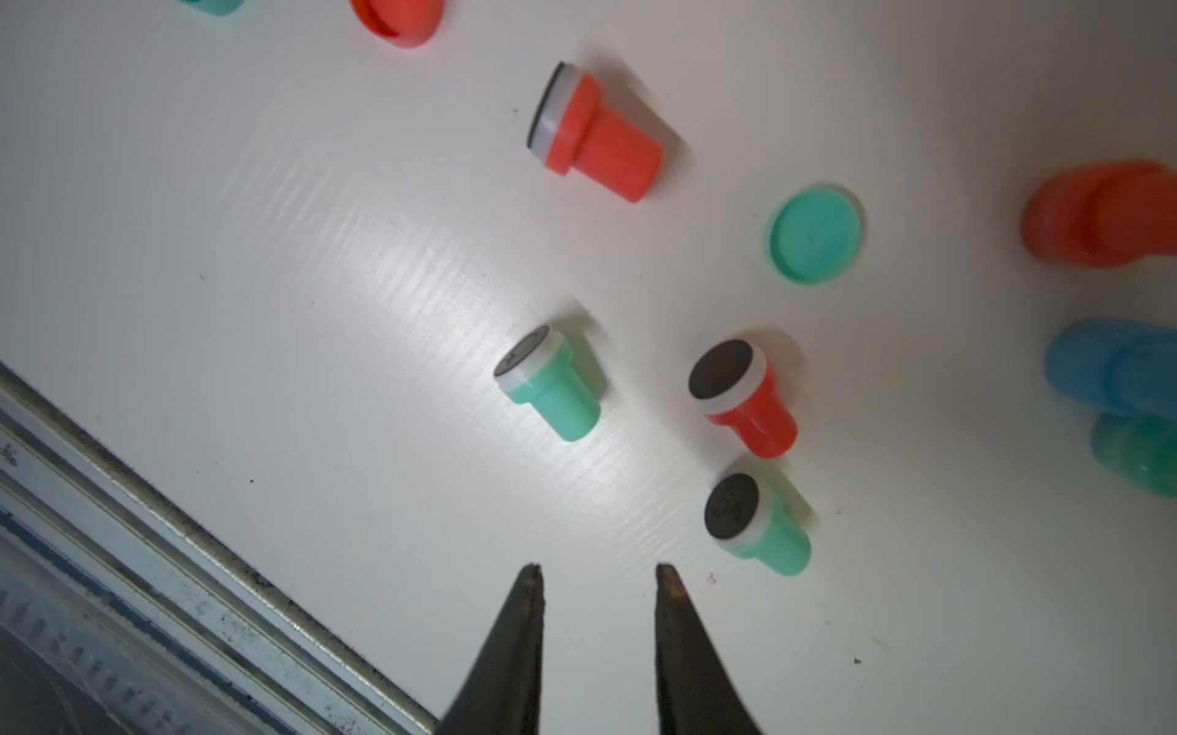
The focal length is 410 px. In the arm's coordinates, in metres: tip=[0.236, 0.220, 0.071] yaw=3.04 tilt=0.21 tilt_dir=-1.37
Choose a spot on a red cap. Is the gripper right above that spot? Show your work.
Red cap: pixel (398, 29)
Where the gripper would land: (611, 451)
Gap right in the picture ~ -0.069 m
Gap up in the picture ~ 0.133 m
Picture right, in the arm's axes = (cos(yaw), sin(yaw)) = (cos(3.04), sin(3.04)) = (-0.995, 0.101)
Picture up, in the arm's axes = (-sin(yaw), cos(yaw)) = (-0.101, -0.995)
Move = gap right * picture right + gap up * picture up = -0.069 * (-0.995, 0.101) + 0.133 * (-0.101, -0.995) = (0.055, -0.139) m
Goal = tip + move = (0.236, 0.220) + (0.055, -0.139) = (0.291, 0.081) m
Length of the move = sqrt(0.055**2 + (-0.139)**2) = 0.149 m
Lined up (within 0.02 m)? 0.149 >= 0.02, so no
